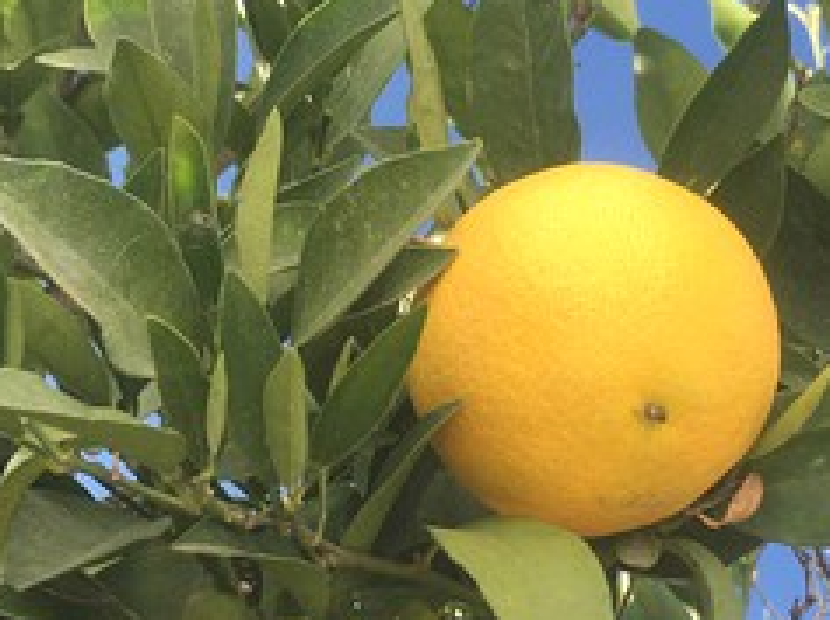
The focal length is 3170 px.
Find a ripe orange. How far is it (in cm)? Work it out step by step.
Position in the image: (597, 348)
Edge pixels: (530, 516), (663, 180)
Apparent size = √((663 - 530)² + (516 - 180)²) = 361 px
Physical size ≈ 8.2 cm
Distance from the camera = focal length × physical size / apparent size = 3170 × 8.2 / 361 = 72.0 cm
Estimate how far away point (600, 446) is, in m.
0.711
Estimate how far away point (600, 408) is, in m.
0.706
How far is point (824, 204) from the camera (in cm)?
81.3
